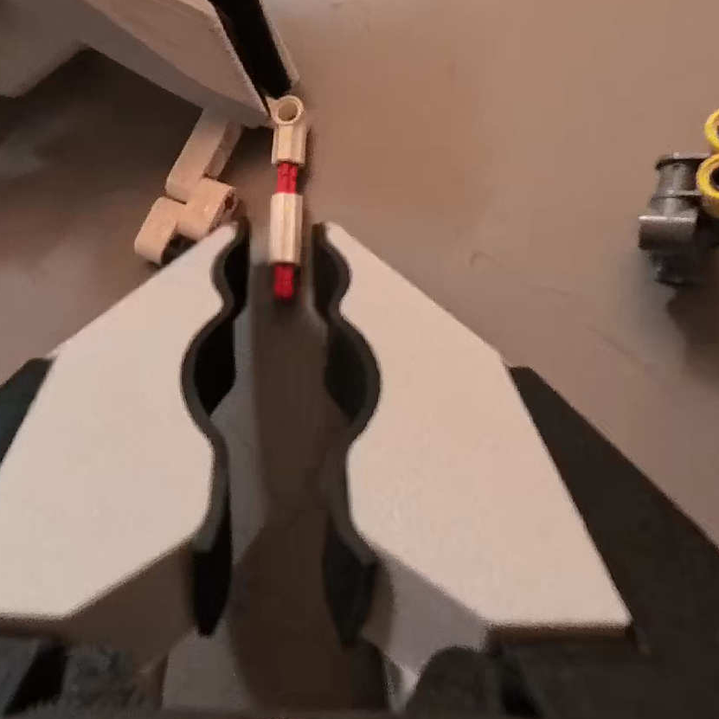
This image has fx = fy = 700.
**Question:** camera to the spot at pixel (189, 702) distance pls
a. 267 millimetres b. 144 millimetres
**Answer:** b

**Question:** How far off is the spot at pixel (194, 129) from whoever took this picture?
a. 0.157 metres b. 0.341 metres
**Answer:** a

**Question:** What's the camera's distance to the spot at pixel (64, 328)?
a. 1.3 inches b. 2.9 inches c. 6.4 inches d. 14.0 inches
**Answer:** c

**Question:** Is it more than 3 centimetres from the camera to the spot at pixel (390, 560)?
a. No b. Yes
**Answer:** b

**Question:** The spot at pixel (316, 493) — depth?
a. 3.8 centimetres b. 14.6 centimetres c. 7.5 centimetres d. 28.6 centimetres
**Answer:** b

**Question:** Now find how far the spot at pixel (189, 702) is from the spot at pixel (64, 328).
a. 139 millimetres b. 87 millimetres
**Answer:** b

